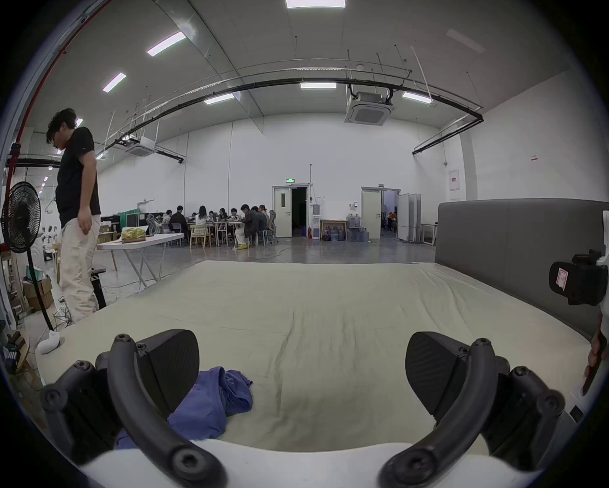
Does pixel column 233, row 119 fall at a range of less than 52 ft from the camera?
yes

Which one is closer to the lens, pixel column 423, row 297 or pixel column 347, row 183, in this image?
Pixel column 423, row 297, I think.

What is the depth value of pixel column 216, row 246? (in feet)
It's about 17.3 ft away.

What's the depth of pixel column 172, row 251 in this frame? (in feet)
The camera is 14.5 ft from pixel column 172, row 251.

